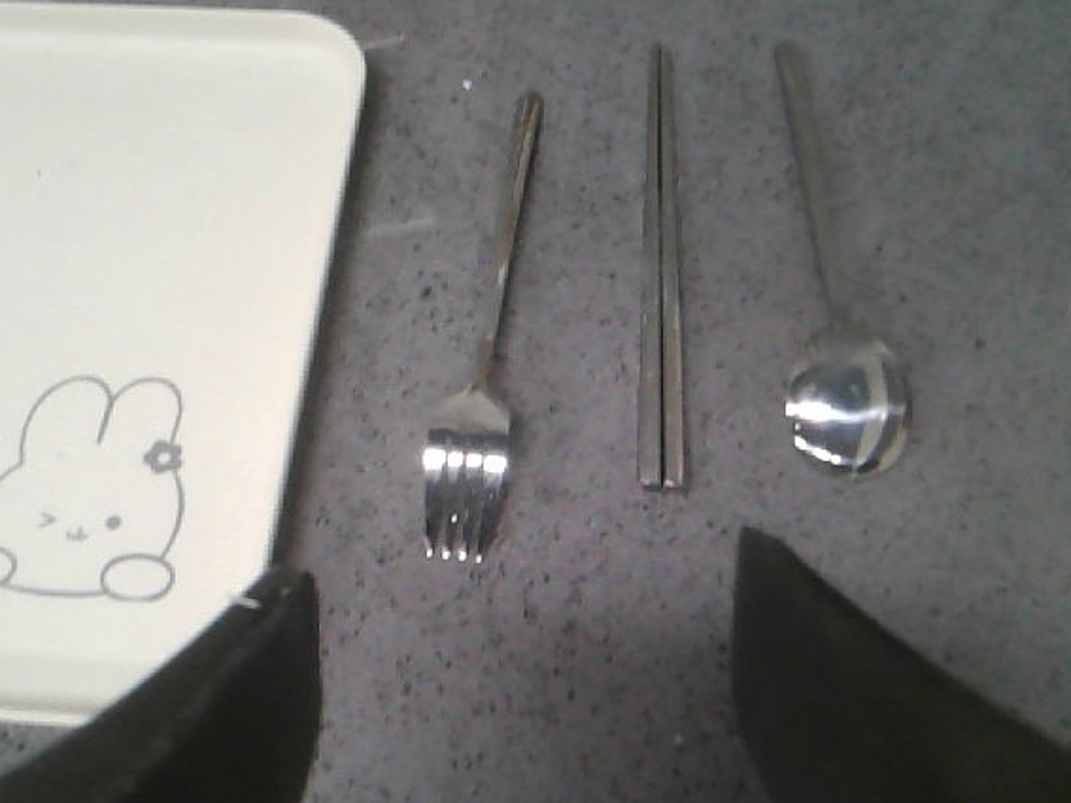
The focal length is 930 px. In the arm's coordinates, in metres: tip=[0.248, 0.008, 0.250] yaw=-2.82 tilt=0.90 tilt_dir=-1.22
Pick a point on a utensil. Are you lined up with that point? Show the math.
Utensil: pixel (660, 386)
Where the gripper would land if lowered vertically: (562, 787)
Gap right in the image ≈ 0.035 m
Gap up in the image ≈ 0.115 m
Image right, in the arm's axes = (cos(yaw), sin(yaw)) = (cos(-2.82), sin(-2.82)) = (-0.949, -0.316)
Image up, in the arm's axes = (-sin(yaw), cos(yaw)) = (0.316, -0.949)
Move = gap right * image right + gap up * image up = 0.035 * (-0.949, -0.316) + 0.115 * (0.316, -0.949) = (0.003, -0.120) m
Target = tip + move = (0.248, 0.008) + (0.003, -0.120) = (0.251, -0.112) m
Distance to move = sqrt(0.003^2 + (-0.120)^2) = 0.120 m
Lined up (within 0.02 m)? 0.120 >= 0.02, so no
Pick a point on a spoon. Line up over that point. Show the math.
Spoon: pixel (849, 392)
Where the gripper would land if lowered vertically: (562, 787)
Gap right in the image ≈ 0.093 m
Gap up in the image ≈ 0.111 m
Image right, in the arm's axes = (cos(yaw), sin(yaw)) = (cos(-2.82), sin(-2.82)) = (-0.949, -0.316)
Image up, in the arm's axes = (-sin(yaw), cos(yaw)) = (0.316, -0.949)
Move = gap right * image right + gap up * image up = 0.093 * (-0.949, -0.316) + 0.111 * (0.316, -0.949) = (-0.053, -0.135) m
Target = tip + move = (0.248, 0.008) + (-0.053, -0.135) = (0.195, -0.127) m
Distance to move = sqrt((-0.053)^2 + (-0.135)^2) = 0.145 m
Lined up before moving (within 0.02 m)? 0.145 >= 0.02, so no
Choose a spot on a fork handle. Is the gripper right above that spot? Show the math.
Fork handle: pixel (529, 108)
Where the gripper would land if lowered vertically: (562, 787)
Gap right in the image ≈ -0.003 m
Gap up in the image ≈ 0.235 m
Image right, in the arm's axes = (cos(yaw), sin(yaw)) = (cos(-2.82), sin(-2.82)) = (-0.949, -0.316)
Image up, in the arm's axes = (-sin(yaw), cos(yaw)) = (0.316, -0.949)
Move = gap right * image right + gap up * image up = -0.003 * (-0.949, -0.316) + 0.235 * (0.316, -0.949) = (0.077, -0.222) m
Target = tip + move = (0.248, 0.008) + (0.077, -0.222) = (0.325, -0.214) m
Distance to move = sqrt(0.077^2 + (-0.222)^2) = 0.235 m
Lined up (within 0.02 m)? 0.235 >= 0.02, so no
